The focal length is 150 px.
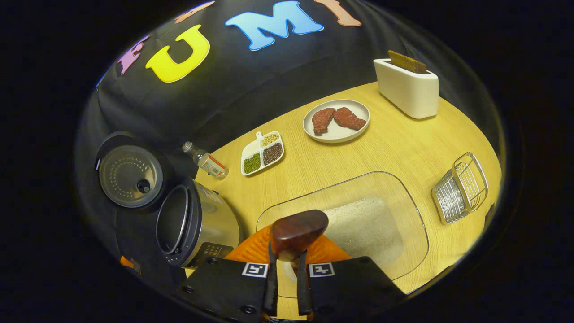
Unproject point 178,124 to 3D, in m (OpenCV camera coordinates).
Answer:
(-0.548, -0.231, 0.540)

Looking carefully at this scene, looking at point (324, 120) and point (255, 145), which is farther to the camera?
point (255, 145)

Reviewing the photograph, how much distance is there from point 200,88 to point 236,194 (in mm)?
521

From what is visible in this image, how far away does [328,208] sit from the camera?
0.257 meters

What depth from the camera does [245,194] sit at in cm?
39.5

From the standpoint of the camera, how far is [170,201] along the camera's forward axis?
26.7 centimetres

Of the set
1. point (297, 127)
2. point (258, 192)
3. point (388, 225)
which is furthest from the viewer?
point (297, 127)

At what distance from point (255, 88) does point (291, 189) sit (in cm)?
48.8

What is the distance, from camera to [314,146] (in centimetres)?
38.1

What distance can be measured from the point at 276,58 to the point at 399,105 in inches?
19.38

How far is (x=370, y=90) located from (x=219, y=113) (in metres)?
0.648

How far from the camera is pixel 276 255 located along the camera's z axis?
0.267ft

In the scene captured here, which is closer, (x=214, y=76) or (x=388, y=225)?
(x=388, y=225)

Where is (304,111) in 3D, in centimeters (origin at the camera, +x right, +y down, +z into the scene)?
(6.5, -23.0, 51.4)

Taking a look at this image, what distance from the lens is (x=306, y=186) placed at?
31.8cm

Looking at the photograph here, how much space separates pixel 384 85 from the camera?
318 mm

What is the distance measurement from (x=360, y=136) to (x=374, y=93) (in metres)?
0.271

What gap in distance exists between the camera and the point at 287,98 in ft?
1.889

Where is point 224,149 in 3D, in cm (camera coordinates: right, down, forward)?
(-30.6, -8.7, 64.8)

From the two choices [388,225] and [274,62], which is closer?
[388,225]

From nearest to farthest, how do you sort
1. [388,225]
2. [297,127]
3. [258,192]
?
[388,225]
[258,192]
[297,127]

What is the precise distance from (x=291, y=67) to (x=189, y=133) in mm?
597

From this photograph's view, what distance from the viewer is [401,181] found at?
0.209m
